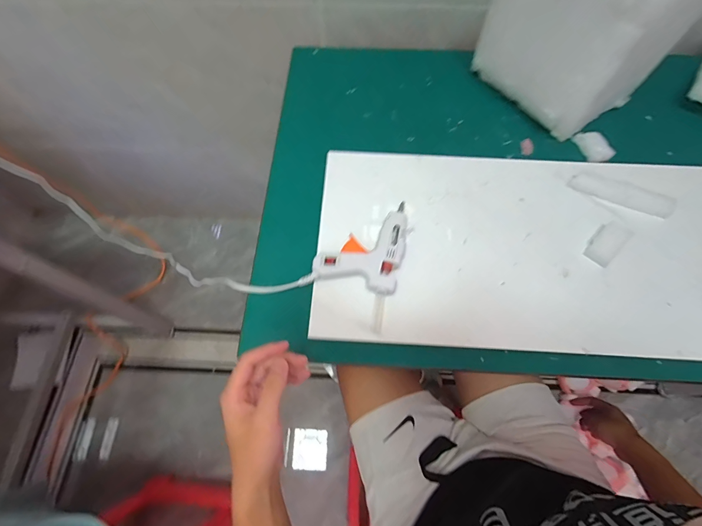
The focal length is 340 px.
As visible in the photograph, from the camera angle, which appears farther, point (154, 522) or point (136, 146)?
point (136, 146)

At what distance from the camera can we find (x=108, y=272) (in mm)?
1383

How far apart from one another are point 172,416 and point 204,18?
3.669ft

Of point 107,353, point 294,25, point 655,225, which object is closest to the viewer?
point 655,225

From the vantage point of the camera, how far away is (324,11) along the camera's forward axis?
26.53 inches

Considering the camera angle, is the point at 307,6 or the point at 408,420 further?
the point at 307,6

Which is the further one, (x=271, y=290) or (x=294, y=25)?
(x=294, y=25)

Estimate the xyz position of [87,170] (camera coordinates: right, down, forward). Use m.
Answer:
(-0.898, -0.314, 1.163)

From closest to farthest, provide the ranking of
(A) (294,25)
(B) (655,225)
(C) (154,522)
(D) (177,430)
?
(B) (655,225) < (A) (294,25) < (C) (154,522) < (D) (177,430)

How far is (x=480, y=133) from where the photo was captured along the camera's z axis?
577 millimetres

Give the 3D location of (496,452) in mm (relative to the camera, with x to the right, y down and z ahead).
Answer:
(211, 276, 496)

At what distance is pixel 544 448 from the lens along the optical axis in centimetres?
49.0

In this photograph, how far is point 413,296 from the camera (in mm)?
460

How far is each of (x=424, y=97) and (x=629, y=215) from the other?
37.4 cm

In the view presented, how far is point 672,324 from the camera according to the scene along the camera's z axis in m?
0.436

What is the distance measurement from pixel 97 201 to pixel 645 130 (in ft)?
5.413

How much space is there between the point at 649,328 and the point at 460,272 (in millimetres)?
243

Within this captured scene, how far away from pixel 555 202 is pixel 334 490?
107.8cm

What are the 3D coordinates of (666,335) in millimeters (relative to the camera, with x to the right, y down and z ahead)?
(397, 92, 430)

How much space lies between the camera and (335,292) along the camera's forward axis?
1.491ft

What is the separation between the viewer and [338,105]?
0.624m

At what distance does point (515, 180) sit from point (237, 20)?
0.634 metres

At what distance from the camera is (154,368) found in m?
1.171
